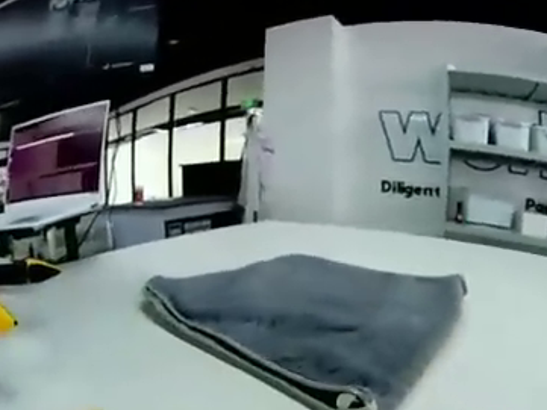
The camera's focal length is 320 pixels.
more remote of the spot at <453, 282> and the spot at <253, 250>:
The spot at <253, 250>.
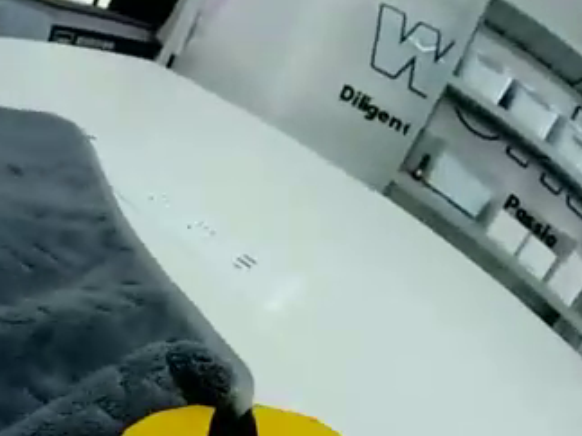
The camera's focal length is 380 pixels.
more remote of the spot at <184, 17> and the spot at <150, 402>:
The spot at <184, 17>.
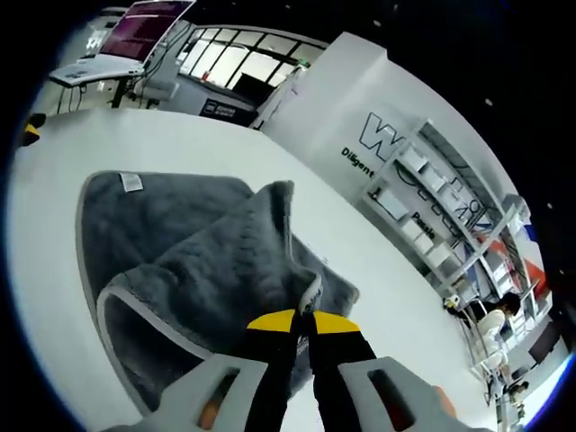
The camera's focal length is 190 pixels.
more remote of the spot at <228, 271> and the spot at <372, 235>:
The spot at <372, 235>.
